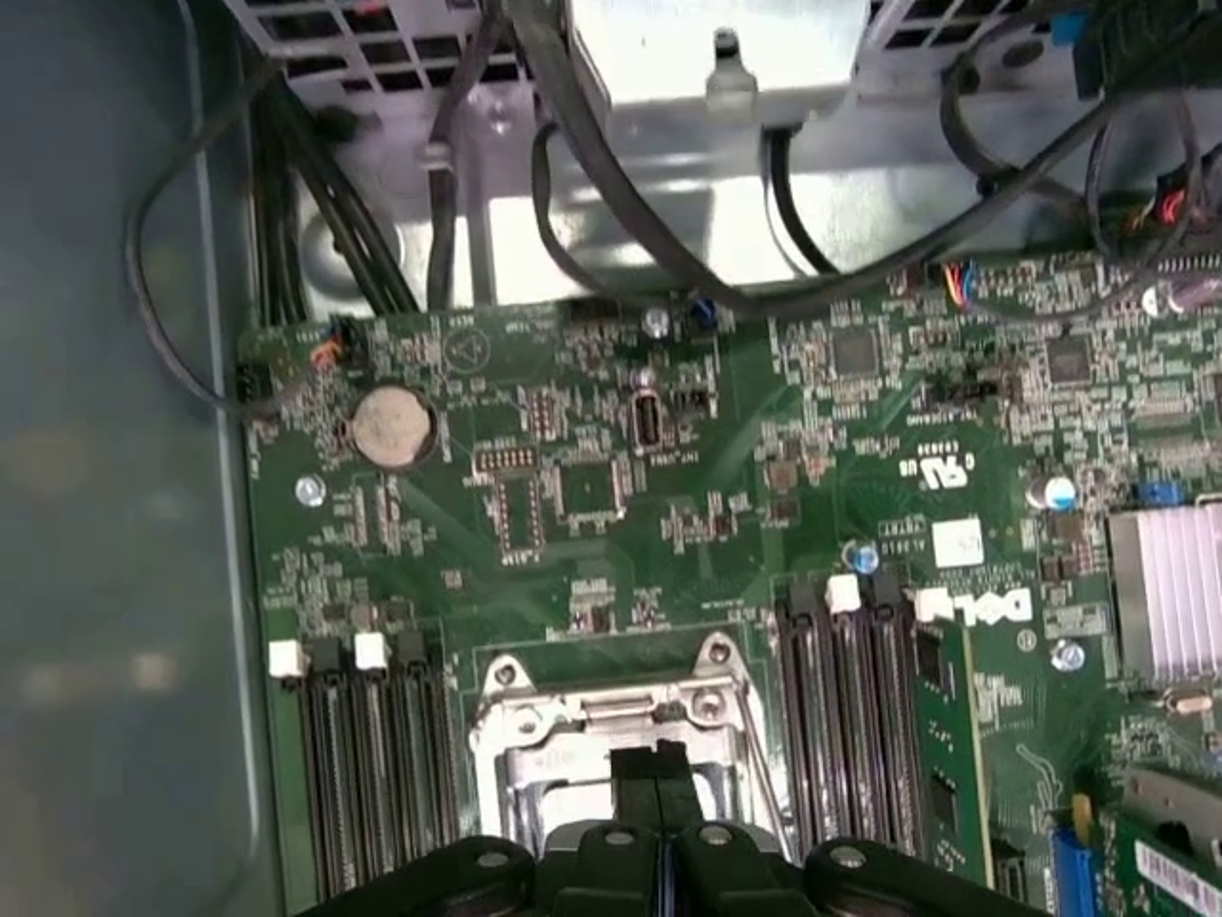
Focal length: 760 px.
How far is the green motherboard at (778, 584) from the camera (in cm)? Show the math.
Actual size ≈ 22.9 cm
Opposite edges: (258, 584), (1148, 584)
Size in the image = 1148 - 258 = 890 px
Depth = focal length · actual size / size in the image = 760 · 22.9 / 890 = 19.6 cm
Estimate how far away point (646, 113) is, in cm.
12.2
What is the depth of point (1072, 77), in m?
0.219
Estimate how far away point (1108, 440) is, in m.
0.202
